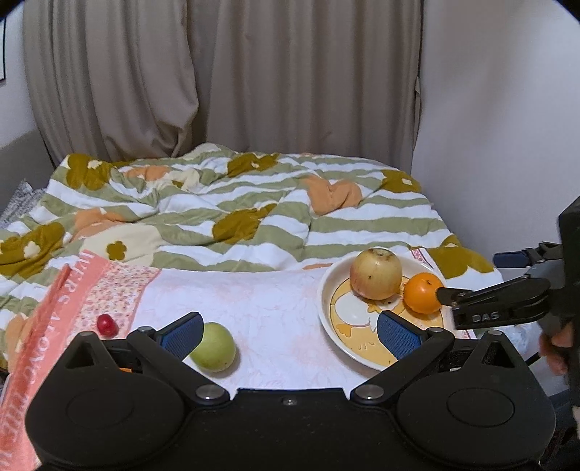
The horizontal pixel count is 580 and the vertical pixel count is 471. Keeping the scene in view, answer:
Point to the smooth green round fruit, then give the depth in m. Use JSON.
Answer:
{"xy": [214, 347], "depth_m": 0.263}

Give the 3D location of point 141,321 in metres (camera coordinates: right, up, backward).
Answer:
(-0.205, -0.094, -0.327)

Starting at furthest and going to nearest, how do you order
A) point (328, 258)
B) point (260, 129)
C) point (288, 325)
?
point (260, 129), point (328, 258), point (288, 325)

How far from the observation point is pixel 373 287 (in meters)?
0.335

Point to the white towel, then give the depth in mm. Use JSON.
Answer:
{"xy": [261, 312], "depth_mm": 350}

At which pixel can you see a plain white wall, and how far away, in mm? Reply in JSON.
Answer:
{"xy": [500, 127], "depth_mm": 621}

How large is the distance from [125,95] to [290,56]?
2.675ft

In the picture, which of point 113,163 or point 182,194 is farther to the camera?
point 113,163

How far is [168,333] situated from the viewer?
10.8 cm

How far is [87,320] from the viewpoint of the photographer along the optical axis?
1.030ft

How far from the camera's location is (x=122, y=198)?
0.851 metres

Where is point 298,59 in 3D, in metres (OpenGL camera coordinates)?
(0.036, 0.914, -1.044)

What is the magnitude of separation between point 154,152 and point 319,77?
914 mm

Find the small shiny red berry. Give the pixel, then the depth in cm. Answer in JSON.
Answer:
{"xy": [107, 323], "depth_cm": 29.5}

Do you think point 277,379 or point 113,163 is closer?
point 277,379

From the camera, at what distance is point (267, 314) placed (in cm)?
34.8

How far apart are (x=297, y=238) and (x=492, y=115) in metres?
0.807

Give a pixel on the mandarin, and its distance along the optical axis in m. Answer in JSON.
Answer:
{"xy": [422, 292], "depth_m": 0.320}

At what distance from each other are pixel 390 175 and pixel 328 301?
91.4 cm

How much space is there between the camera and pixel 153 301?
35.3cm

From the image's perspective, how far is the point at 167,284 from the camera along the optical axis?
38.5 cm

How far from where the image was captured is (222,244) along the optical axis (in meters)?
0.739
